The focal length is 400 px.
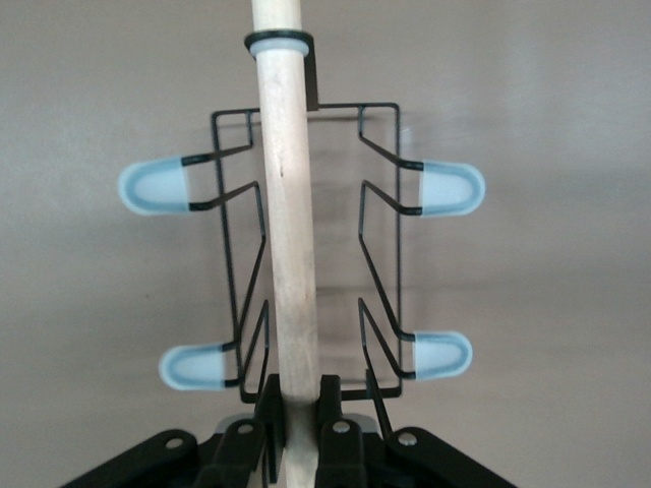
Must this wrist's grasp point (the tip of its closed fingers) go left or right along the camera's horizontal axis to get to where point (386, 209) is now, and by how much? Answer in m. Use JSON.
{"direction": "right", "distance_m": 0.058}

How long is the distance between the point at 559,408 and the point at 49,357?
47.2 cm

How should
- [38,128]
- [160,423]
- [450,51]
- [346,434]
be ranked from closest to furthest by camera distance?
1. [346,434]
2. [450,51]
3. [38,128]
4. [160,423]

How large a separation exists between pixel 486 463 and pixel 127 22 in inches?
19.34

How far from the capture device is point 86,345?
14.18 inches

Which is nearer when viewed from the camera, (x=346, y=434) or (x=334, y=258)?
(x=346, y=434)

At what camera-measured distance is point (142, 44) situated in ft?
1.011

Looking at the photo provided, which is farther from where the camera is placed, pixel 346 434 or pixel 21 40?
pixel 21 40

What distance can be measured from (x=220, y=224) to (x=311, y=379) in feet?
0.733

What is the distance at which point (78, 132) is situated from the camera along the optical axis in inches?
12.73

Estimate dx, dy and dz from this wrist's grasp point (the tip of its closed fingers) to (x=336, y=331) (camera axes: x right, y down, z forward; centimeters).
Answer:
(1.7, 1.2, 18.4)

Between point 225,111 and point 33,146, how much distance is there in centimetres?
16.7

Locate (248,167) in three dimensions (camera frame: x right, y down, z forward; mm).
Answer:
(-66, -67, 324)

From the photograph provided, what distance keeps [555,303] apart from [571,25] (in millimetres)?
219

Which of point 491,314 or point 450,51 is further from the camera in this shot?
point 491,314

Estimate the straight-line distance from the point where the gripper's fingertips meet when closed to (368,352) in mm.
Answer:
195

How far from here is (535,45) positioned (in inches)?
11.73

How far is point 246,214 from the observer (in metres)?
0.331

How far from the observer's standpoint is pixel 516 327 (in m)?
0.342

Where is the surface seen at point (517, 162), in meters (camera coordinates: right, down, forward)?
(0.152, -0.069, 0.315)

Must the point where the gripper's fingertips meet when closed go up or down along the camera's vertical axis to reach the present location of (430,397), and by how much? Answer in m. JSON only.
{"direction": "down", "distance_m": 0.073}

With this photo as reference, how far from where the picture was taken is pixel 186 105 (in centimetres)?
31.6

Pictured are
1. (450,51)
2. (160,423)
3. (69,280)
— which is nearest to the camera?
(450,51)

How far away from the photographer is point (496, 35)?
0.298 m

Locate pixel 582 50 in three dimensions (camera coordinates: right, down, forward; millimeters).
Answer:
(193, -151, 297)

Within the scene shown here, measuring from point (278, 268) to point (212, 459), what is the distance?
0.197 ft

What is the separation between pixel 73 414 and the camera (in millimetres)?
375
